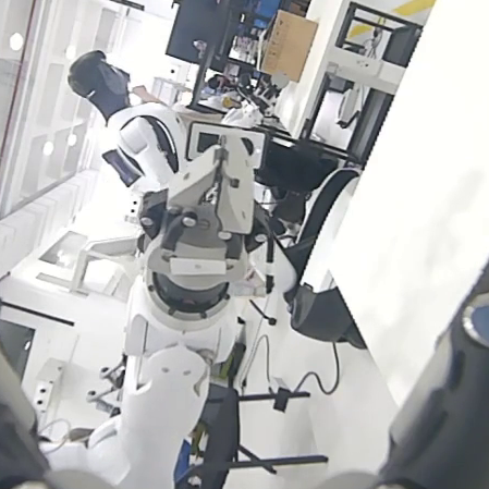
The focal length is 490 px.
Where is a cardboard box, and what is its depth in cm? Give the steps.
Location: (291, 36)
Opposite edges: (278, 74), (297, 16)
Span in pixels = √((297 - 278)² + (74 - 16)²) = 61 px
Actual span ≈ 21.2 cm
Distance from the camera = focal length × actual span / span in pixels = 490 × 21.2 / 61 = 170.3 cm
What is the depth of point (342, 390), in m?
2.277
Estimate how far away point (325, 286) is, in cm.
192.6
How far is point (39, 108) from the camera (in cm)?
607.7
